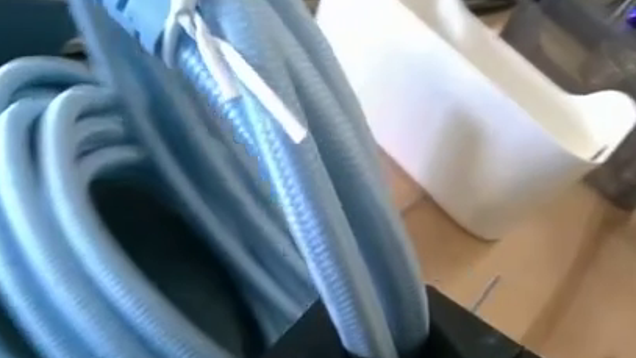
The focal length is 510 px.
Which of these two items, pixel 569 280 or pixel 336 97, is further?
pixel 569 280

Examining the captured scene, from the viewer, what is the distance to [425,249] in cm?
28.5

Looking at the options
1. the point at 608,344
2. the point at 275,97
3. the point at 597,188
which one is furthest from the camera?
the point at 597,188

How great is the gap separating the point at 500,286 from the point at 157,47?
260 mm

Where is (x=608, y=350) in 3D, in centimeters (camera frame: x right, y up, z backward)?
(17.2, -10.1, -28.3)

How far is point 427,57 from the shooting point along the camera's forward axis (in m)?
0.276

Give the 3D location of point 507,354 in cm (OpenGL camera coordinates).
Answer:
(2.7, -2.5, -7.0)

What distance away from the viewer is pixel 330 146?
7.8 cm

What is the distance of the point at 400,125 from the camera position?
1.003 feet

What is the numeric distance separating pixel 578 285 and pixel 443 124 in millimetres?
144

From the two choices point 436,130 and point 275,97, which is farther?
point 436,130

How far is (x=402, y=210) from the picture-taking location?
301 millimetres

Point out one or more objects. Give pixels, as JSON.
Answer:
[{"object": "light-blue coiled cable", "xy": [80, 222]}]

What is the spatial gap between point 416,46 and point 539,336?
17.4cm

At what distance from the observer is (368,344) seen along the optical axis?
2.98 inches

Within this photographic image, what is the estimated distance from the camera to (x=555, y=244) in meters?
0.338

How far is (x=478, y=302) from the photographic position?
0.893ft

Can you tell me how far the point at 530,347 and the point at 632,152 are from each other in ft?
0.681
